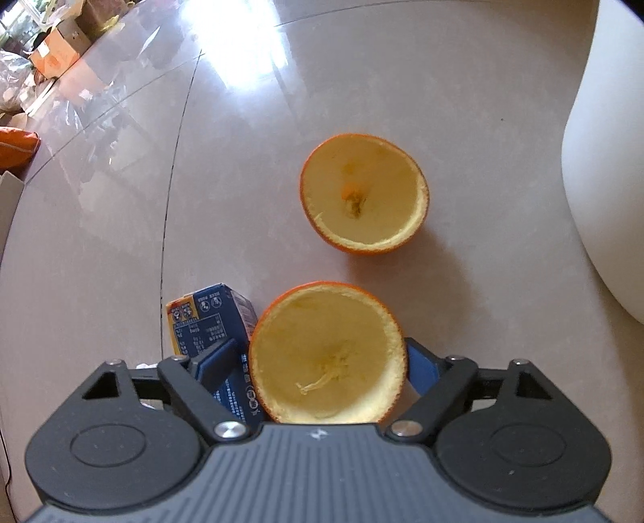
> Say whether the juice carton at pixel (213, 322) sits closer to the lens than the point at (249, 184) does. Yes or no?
yes
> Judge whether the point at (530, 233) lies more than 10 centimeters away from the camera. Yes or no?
yes
